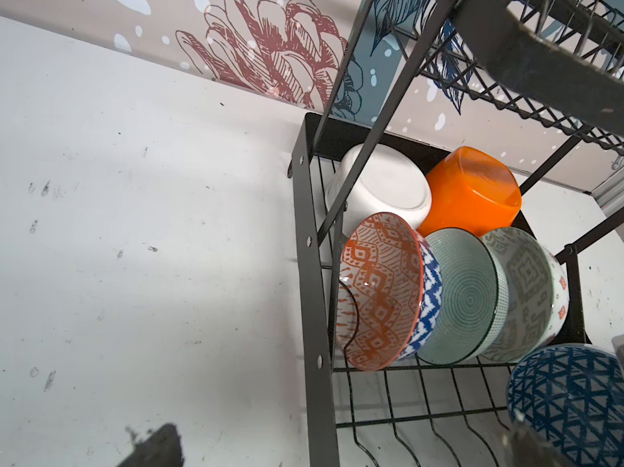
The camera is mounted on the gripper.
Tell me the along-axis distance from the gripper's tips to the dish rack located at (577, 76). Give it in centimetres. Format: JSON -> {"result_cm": 7.9}
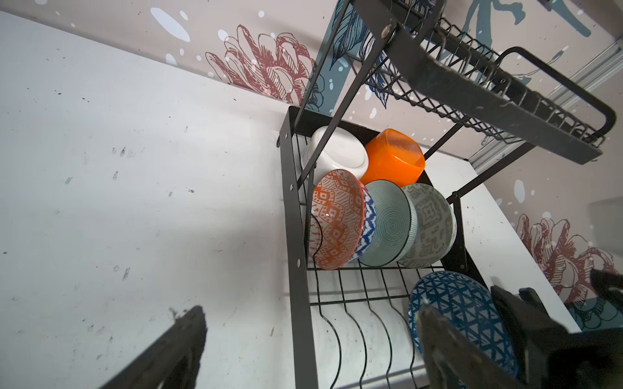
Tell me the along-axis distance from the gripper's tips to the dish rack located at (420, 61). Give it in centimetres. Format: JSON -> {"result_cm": 8.6}
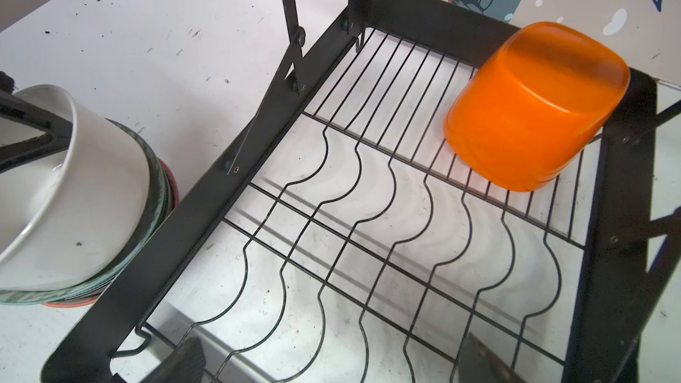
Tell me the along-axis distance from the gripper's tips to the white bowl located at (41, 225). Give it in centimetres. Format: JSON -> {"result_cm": 4.5}
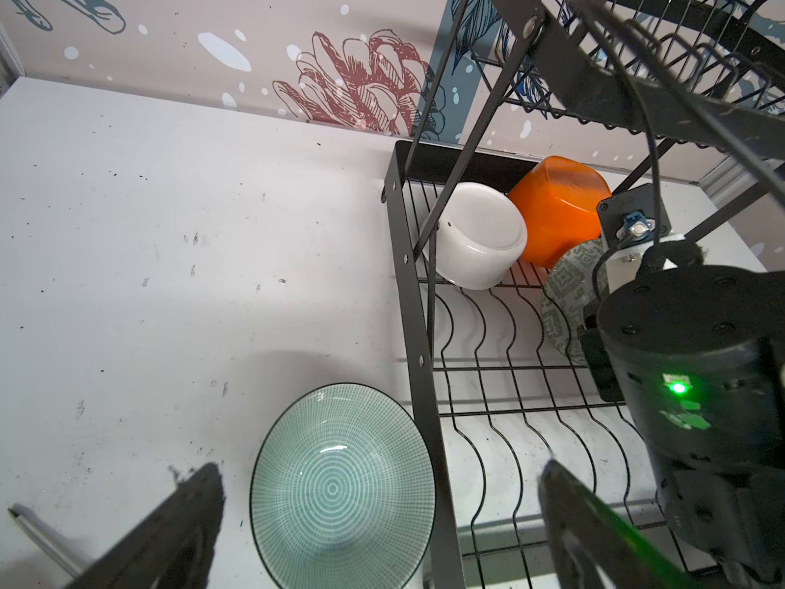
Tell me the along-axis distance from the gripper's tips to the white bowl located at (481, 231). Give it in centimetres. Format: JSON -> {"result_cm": 25.5}
